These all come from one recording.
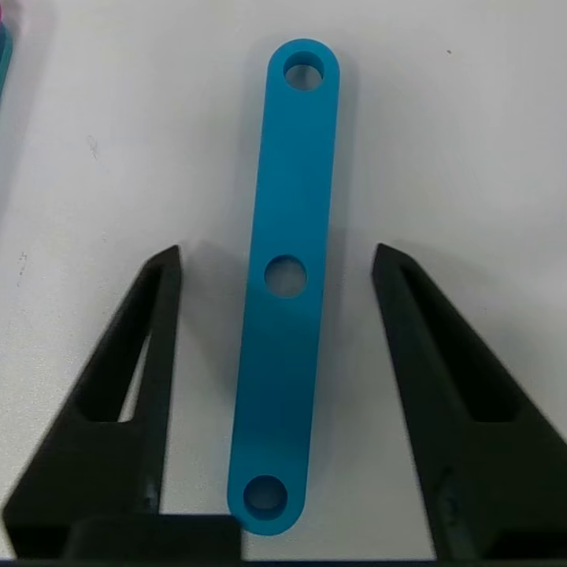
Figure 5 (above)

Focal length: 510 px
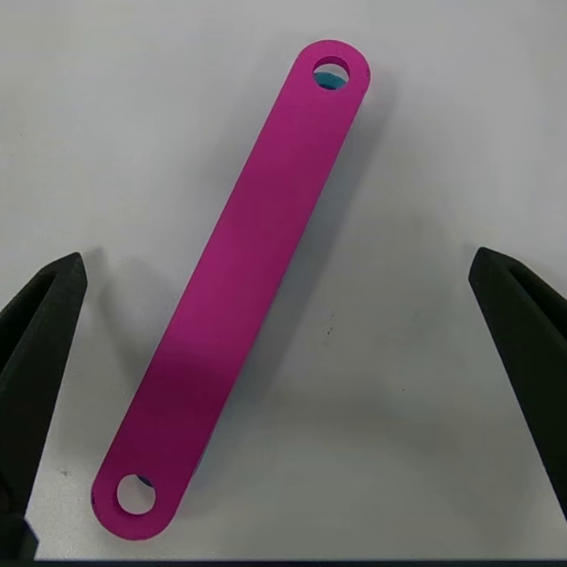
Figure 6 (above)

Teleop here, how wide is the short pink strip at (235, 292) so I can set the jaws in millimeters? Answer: 20 millimeters
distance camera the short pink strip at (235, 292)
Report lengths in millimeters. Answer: 121 millimeters
